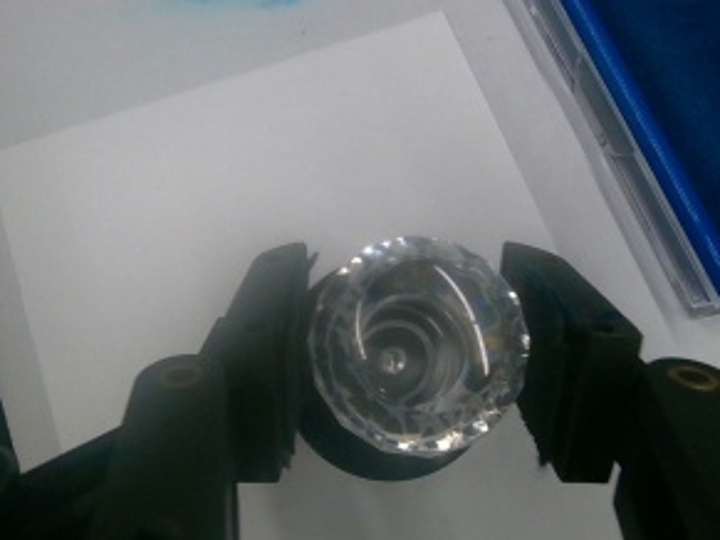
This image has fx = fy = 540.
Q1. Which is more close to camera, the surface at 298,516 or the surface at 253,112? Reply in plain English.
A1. Of the surface at 298,516 and the surface at 253,112, nearest the camera position is the surface at 298,516.

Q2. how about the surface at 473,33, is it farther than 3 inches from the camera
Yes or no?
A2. Yes

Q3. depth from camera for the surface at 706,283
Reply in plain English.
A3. The surface at 706,283 has a depth from the camera of 5.7 inches.

